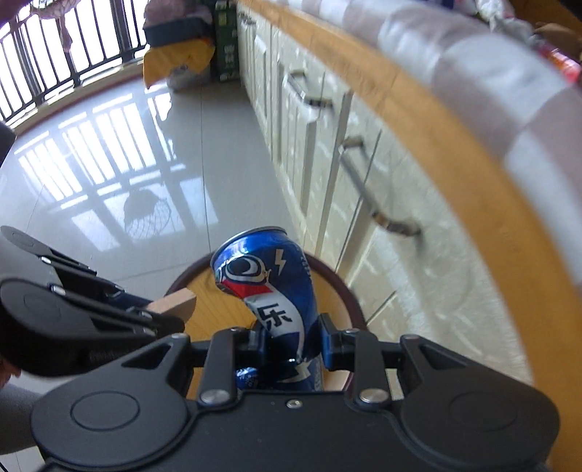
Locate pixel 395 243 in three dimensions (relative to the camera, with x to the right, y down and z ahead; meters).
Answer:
(0.077, -0.007, 0.203)

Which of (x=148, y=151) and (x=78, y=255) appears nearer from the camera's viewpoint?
(x=78, y=255)

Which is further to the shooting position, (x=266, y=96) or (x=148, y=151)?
(x=148, y=151)

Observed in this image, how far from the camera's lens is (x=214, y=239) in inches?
25.81

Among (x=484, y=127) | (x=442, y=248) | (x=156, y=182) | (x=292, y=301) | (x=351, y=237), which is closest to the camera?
(x=484, y=127)

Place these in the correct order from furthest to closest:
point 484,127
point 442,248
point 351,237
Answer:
point 351,237 > point 442,248 > point 484,127

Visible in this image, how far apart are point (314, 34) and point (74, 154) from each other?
131.1 centimetres

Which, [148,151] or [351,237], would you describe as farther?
[148,151]

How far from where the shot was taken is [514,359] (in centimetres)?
9.5

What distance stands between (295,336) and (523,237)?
0.311 feet

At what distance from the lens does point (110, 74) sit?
1160 mm

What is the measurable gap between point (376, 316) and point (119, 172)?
3.162 feet

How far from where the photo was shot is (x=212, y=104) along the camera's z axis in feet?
3.336

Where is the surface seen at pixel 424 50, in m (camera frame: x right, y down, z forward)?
(0.047, -0.075, 0.072)

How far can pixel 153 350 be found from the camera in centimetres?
7.6

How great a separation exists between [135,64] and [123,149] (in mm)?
944

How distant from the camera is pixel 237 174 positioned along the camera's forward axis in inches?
30.52

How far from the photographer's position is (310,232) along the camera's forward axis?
467 mm

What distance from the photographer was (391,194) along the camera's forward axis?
19.0cm

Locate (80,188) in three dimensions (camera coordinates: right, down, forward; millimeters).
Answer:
(-814, -240, 758)

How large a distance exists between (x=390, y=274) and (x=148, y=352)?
0.197 metres

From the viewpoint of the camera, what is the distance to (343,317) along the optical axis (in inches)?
12.65

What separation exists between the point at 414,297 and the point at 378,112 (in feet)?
0.440
